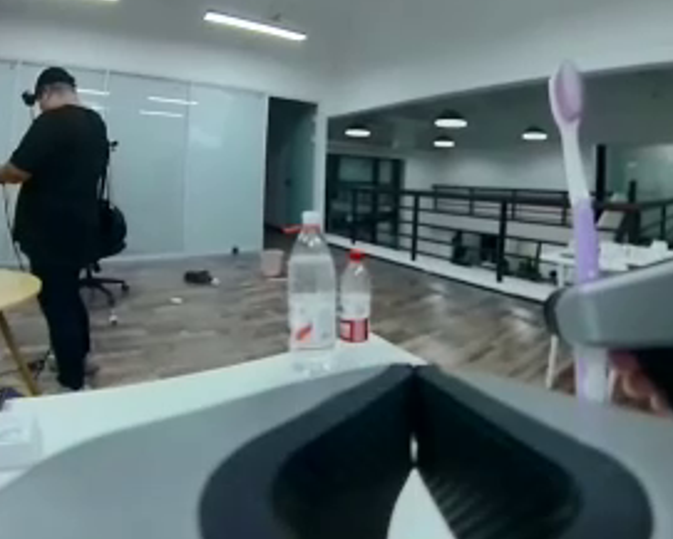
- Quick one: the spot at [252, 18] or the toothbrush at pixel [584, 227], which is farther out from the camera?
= spot at [252, 18]
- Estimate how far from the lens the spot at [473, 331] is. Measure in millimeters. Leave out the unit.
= 2720
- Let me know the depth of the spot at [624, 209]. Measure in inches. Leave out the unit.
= 95.6
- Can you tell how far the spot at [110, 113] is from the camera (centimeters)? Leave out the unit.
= 411.1
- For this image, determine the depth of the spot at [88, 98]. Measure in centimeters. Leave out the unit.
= 392.5
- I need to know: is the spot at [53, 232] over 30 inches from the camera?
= yes
